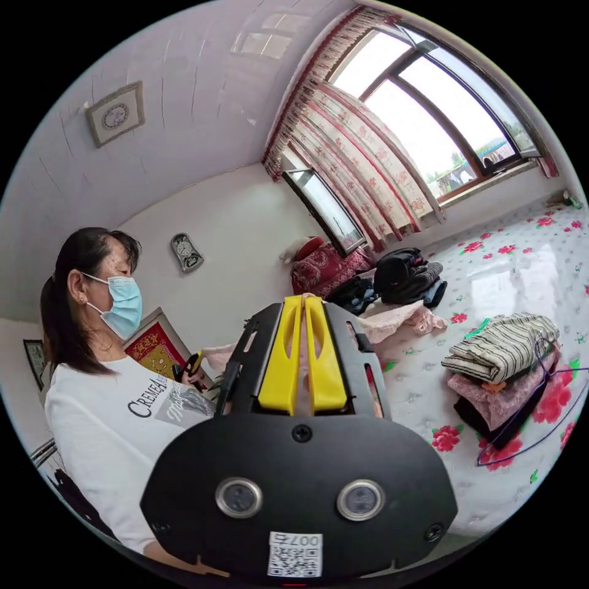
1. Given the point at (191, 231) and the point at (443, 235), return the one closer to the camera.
point at (443, 235)
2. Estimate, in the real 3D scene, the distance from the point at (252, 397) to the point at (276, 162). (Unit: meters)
2.88
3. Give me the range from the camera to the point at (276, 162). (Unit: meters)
2.06
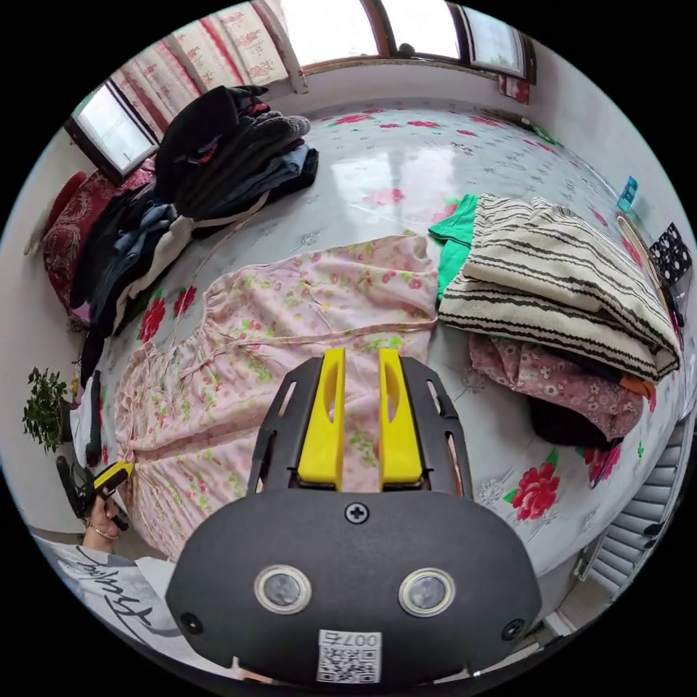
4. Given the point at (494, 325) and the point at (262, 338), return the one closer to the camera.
point at (494, 325)
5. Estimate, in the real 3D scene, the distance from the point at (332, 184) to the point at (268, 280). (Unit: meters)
0.30
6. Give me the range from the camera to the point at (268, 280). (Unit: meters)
0.30
